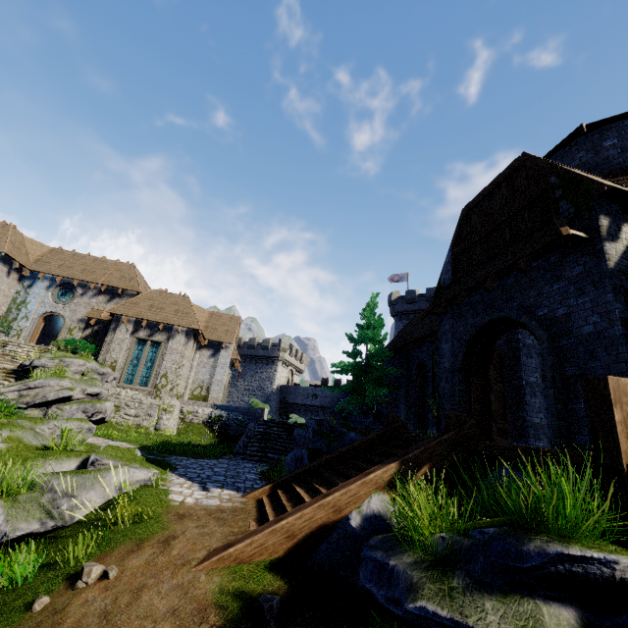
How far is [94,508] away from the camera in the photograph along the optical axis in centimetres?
690

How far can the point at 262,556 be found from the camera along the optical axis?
16.7 feet

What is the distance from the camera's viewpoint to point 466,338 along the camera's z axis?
1059 cm

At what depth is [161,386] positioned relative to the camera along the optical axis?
76.1 feet

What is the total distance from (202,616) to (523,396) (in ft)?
39.4

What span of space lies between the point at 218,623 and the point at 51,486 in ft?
17.5

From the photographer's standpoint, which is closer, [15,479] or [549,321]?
[15,479]

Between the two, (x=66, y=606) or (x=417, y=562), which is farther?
(x=66, y=606)

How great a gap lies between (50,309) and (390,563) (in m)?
32.0

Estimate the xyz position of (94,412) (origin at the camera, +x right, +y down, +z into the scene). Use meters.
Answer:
(-11.30, 5.08, 16.17)

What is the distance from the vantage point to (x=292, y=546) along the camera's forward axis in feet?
17.2

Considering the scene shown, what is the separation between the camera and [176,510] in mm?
6730

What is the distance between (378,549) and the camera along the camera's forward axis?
12.6ft

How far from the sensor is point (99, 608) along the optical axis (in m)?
4.22

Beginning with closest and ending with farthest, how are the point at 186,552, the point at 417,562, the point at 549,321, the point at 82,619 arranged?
the point at 417,562
the point at 82,619
the point at 186,552
the point at 549,321

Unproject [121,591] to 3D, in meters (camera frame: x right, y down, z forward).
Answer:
(-2.75, 3.95, 4.47)

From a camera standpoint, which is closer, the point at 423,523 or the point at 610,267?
the point at 423,523

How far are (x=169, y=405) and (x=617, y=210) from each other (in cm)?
2513

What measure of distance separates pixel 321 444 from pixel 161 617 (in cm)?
652

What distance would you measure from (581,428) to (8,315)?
1400 inches

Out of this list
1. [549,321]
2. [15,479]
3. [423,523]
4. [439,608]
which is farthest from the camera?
[549,321]

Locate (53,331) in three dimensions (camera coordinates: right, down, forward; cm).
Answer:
(-2528, 167, 3047)

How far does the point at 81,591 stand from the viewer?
178 inches
